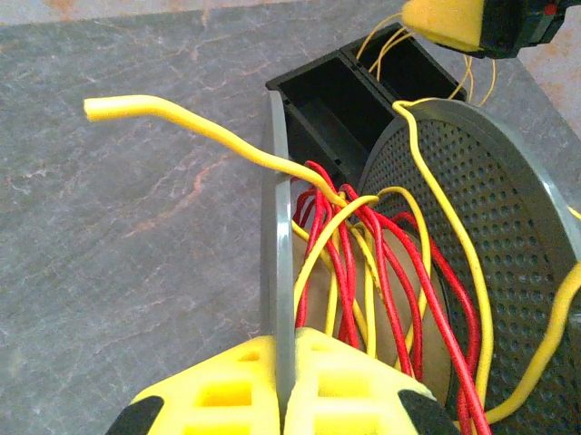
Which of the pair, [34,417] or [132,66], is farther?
[132,66]

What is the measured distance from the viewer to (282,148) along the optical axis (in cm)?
8.6

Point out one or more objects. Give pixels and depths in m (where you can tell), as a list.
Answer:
- dark grey spool (489, 208): 0.106 m
- cables (381, 272)

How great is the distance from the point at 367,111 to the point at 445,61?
272 millimetres

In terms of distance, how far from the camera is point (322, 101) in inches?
19.98

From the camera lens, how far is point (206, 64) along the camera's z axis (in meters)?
0.490

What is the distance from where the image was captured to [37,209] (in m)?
0.366

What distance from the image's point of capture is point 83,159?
398mm

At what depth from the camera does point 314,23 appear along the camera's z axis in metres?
0.576

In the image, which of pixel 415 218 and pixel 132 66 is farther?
pixel 132 66

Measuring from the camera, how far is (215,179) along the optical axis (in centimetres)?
42.7

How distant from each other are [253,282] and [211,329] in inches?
2.59

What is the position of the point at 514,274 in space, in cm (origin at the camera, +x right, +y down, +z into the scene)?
(6.2, 1.5, 9.6)

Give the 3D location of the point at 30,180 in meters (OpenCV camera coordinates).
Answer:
(-0.272, -0.040, 0.376)

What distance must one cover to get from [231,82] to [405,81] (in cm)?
25.5

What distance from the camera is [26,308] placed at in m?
0.331

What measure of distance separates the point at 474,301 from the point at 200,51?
49.9cm

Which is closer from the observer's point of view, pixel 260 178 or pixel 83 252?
pixel 83 252
